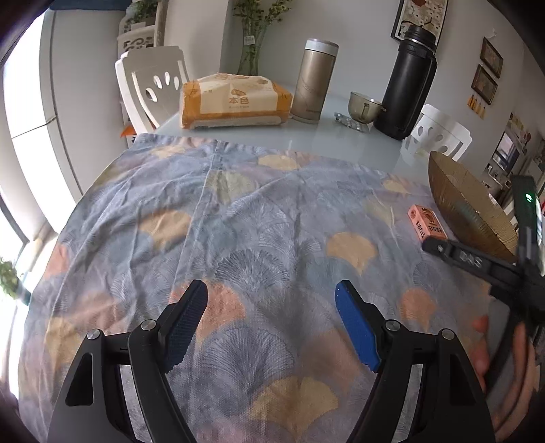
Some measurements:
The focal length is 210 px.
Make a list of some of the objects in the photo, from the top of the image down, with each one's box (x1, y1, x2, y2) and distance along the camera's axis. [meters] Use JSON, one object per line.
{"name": "beige tumbler", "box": [291, 39, 339, 124], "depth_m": 0.314}
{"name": "white chair", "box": [115, 46, 188, 134], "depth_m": 0.394}
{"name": "orange tissue pack", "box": [180, 73, 292, 129], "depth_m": 0.292}
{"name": "patterned tablecloth", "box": [19, 135, 489, 442], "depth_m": 0.185}
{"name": "orange tissue pack", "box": [408, 204, 448, 242], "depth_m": 0.216}

